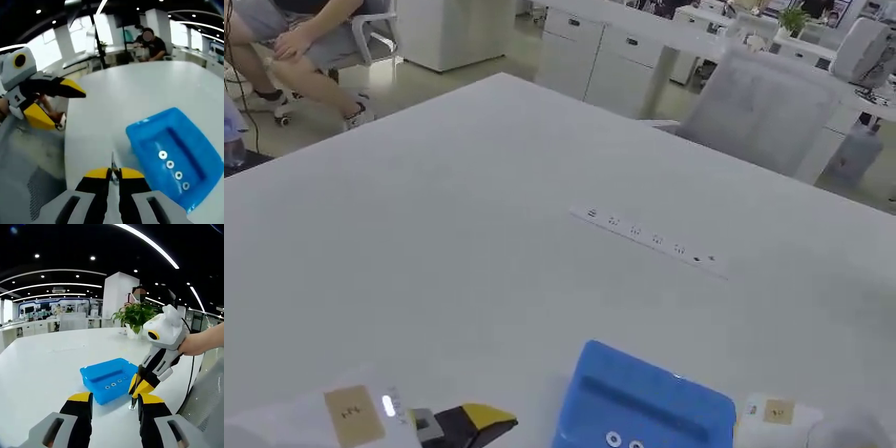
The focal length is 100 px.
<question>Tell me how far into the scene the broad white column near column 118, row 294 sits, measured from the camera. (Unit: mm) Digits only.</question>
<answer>2905</answer>
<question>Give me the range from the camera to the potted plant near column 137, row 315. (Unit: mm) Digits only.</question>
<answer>725</answer>
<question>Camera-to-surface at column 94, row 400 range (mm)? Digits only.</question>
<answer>218</answer>
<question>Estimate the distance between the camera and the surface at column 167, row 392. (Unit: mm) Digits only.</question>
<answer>242</answer>
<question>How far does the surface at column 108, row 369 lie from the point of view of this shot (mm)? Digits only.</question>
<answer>332</answer>
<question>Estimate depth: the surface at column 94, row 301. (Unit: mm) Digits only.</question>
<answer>4947</answer>
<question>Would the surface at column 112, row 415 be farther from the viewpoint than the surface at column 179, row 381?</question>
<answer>no</answer>
